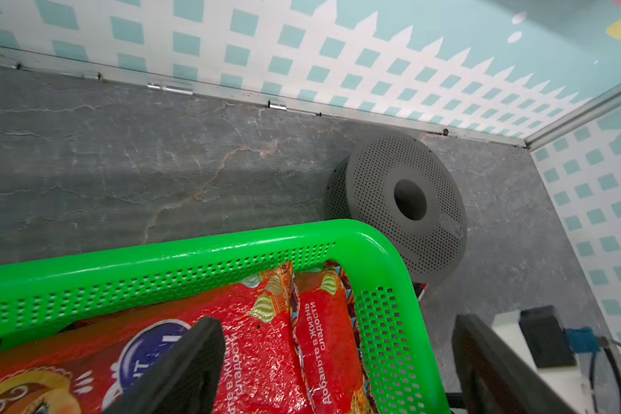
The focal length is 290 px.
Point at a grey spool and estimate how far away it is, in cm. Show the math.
Pixel: (391, 188)
Edge pixels: (345, 160), (465, 245)
Apparent size = √((465 − 345)² + (245 − 160)²) = 147 px
Real size ≈ 19.8 cm
Depth = focal length × real size ÷ apparent size = 290 × 19.8 ÷ 147 = 39.1 cm
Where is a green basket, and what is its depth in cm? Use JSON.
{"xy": [15, 303], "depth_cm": 18.1}
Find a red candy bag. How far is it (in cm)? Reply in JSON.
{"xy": [38, 389], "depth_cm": 18.0}
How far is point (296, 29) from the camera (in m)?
0.37
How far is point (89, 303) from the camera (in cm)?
21.4
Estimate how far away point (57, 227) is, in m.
0.27
